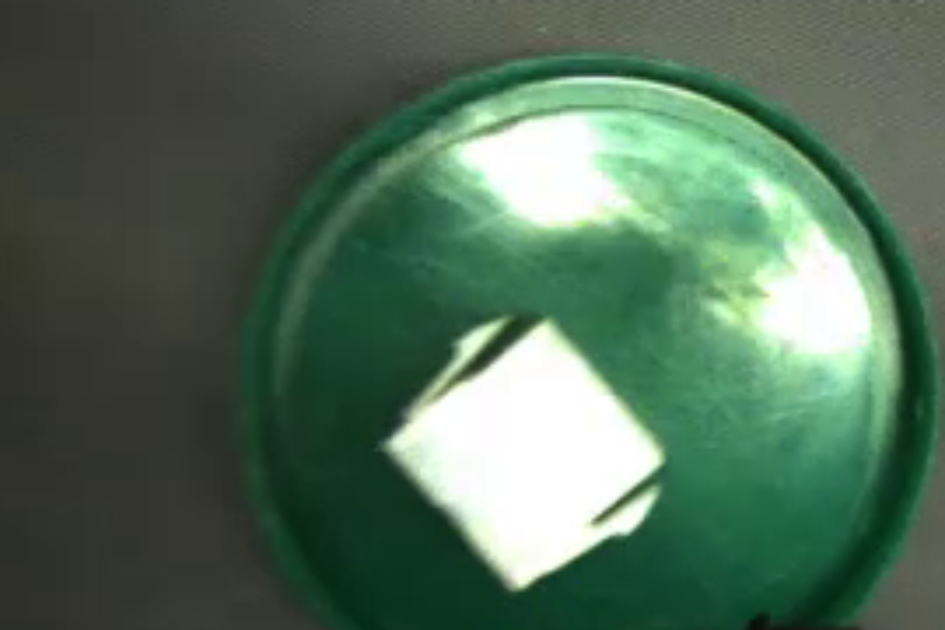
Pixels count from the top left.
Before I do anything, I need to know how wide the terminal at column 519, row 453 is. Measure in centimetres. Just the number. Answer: 2.3
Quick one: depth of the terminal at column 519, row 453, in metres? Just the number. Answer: 0.205
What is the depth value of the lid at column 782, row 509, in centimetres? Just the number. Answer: 21.1
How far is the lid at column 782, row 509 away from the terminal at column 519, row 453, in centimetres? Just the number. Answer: 2.7
